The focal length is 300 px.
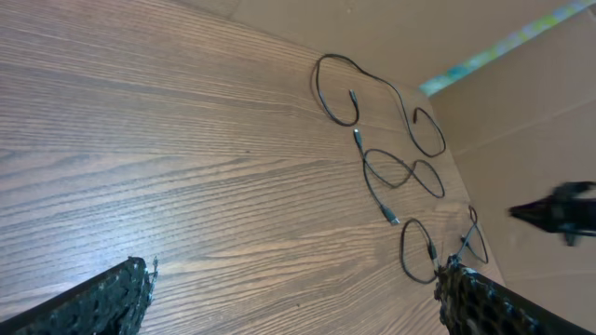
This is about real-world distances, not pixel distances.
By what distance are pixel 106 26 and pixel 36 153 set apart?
0.595 feet

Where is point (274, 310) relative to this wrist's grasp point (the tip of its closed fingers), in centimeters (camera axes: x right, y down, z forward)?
(-2.9, 13.9, 27.1)

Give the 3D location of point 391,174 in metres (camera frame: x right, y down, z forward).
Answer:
(0.202, 0.014, 0.661)

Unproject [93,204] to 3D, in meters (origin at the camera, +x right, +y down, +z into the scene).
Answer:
(-0.196, 0.035, 0.287)

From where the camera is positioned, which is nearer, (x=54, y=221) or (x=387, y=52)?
(x=54, y=221)

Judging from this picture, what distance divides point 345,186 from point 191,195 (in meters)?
0.283

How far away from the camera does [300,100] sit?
551 mm

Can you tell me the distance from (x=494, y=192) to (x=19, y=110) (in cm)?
100.9

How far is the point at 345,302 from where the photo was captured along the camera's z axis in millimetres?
441

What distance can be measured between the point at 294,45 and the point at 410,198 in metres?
0.413

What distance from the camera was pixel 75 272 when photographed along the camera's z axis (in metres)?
0.260

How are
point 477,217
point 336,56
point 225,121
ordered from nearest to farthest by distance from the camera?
point 225,121 → point 336,56 → point 477,217

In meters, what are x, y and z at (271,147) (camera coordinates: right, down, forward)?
(-0.042, -0.031, 0.462)

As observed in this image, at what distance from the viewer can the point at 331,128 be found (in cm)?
57.9

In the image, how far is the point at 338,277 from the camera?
0.452m

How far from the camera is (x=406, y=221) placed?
2.065ft

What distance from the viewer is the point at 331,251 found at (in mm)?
463

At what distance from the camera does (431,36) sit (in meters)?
0.716

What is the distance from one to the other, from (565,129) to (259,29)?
78.0cm

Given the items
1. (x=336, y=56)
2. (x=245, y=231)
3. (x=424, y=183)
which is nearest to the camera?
(x=245, y=231)

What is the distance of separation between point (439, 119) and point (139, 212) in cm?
93.9

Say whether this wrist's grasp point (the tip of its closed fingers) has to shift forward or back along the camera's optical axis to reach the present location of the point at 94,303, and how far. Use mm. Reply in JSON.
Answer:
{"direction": "back", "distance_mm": 24}

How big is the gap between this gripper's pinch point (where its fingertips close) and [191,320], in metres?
0.264

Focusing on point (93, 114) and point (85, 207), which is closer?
point (85, 207)

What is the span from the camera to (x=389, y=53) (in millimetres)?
735

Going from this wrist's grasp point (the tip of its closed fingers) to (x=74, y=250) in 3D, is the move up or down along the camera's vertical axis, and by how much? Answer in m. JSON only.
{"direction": "down", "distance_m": 0.039}

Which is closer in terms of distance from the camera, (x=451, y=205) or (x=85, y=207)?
(x=85, y=207)
